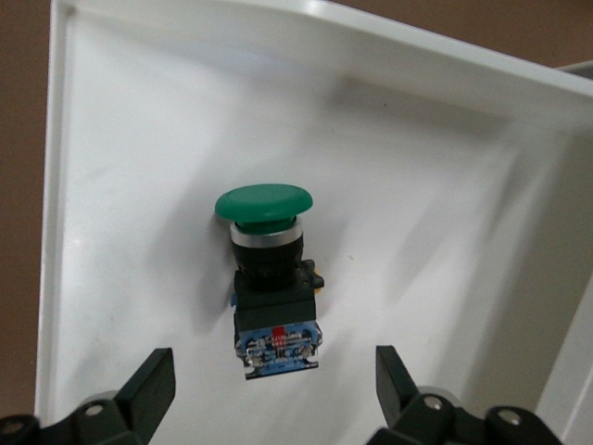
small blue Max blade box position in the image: Not visible.
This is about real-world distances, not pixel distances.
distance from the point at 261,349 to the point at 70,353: 9.3 centimeters.
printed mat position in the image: Printed mat not found.
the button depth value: 16.7 centimeters.
